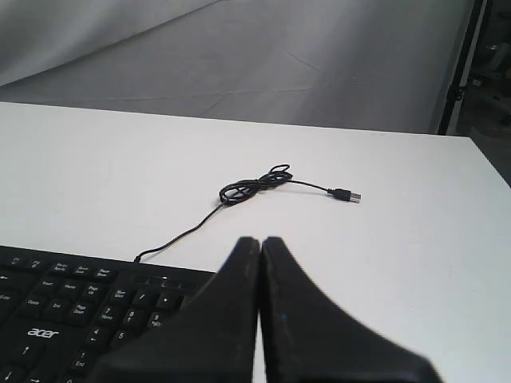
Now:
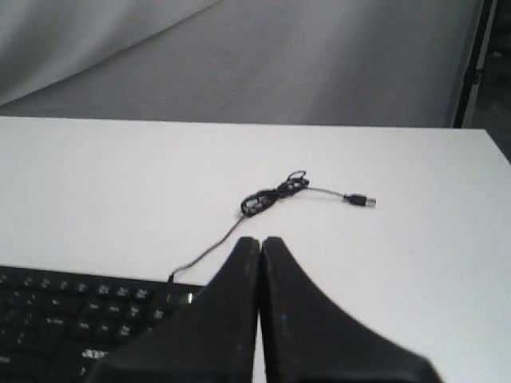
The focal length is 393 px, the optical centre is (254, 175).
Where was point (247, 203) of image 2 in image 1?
[227, 193]
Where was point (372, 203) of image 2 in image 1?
[357, 198]
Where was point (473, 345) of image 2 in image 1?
[460, 341]
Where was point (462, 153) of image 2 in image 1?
[448, 157]
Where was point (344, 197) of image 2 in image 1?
[328, 191]
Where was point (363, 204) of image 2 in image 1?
[347, 200]
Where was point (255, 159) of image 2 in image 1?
[237, 152]
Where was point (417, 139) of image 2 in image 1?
[402, 142]
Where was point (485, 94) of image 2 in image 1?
[464, 122]
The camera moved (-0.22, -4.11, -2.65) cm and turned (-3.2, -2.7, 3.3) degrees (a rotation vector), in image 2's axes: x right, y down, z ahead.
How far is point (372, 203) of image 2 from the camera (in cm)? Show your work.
In image 1: (357, 198)
Lens distortion: small
Without the rotation = (357, 198) rotated by (3.2, 2.7, -3.3) degrees = (377, 170)
Parallax in y = 170 - 203 = -33 px
Pixels from centre = 170 - 175 = -5 px
Depth = (focal length · move down - pixels from centre · move ahead) / parallax = (393 · (-4.11) - (-5) · (-2.65)) / (-33) = (-1615.23 - 13.25) / (-33) = -1628.48 / (-33) = 49.3 cm
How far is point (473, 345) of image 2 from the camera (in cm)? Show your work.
In image 1: (460, 341)
Lens distortion: small
Without the rotation = (460, 341) rotated by (3.2, 2.7, -3.3) degrees = (488, 307)
Parallax in y = 307 - 345 = -38 px
Pixels from centre = 307 - 175 = 132 px
Depth = (focal length · move down - pixels from centre · move ahead) / parallax = (393 · (-4.11) - 132 · (-2.65)) / (-38) = (-1615.23 - (-349.8)) / (-38) = -1265.43 / (-38) = 33.3 cm
